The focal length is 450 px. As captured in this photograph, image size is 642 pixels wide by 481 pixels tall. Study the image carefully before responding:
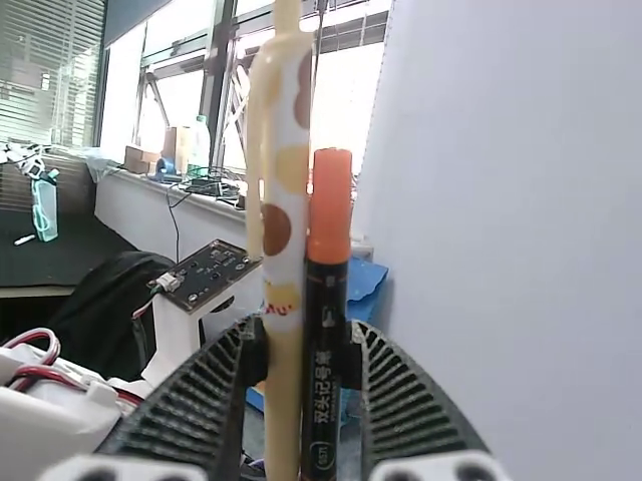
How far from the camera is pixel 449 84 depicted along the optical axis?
0.624 meters

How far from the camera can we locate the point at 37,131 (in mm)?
2276

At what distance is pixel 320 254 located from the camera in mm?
113

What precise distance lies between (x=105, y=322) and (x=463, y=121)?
2.813 ft

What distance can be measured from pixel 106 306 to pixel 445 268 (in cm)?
77.9

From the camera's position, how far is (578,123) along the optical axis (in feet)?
1.620

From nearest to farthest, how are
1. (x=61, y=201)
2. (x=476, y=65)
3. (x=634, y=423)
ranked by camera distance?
(x=634, y=423), (x=476, y=65), (x=61, y=201)

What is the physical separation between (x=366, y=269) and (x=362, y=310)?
6.1 centimetres

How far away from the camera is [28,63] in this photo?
7.353 feet

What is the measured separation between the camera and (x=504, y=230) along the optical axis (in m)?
0.549

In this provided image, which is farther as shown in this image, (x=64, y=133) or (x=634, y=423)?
(x=64, y=133)

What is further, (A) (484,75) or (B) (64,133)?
(B) (64,133)

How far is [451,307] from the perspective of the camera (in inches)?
23.37

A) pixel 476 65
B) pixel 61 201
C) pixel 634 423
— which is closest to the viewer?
pixel 634 423

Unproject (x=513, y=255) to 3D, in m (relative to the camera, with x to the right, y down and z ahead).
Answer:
(0.231, 0.021, 0.537)

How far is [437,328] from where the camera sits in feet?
1.989

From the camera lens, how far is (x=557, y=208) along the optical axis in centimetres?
50.4

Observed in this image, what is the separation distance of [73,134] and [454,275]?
2.363 meters

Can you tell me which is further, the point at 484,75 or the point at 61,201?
the point at 61,201

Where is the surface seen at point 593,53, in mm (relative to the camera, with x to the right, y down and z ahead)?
(296, -196, 487)

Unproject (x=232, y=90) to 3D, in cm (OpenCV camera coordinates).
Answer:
(-27.9, -48.6, 151.5)

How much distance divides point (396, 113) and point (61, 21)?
2297mm

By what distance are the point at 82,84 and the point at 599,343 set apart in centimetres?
258.4
